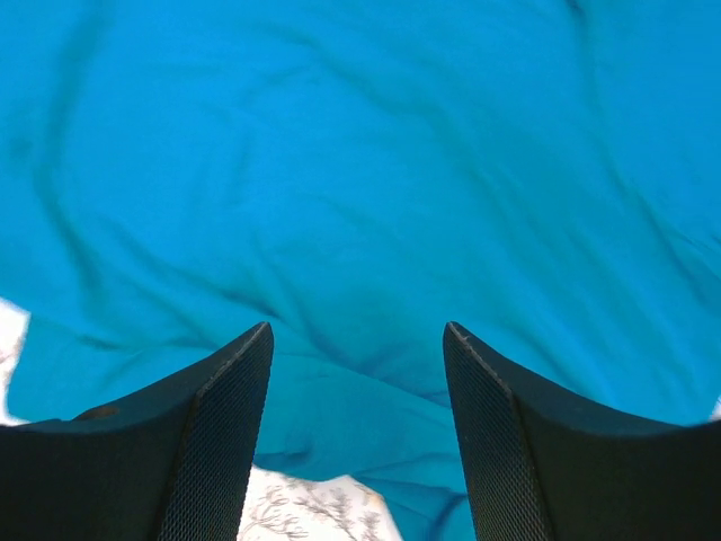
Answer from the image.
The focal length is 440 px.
Q: What is the projected distance from the fingertips to the teal cloth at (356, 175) along the approach direction?
A. 6 cm
B. 12 cm
A: B
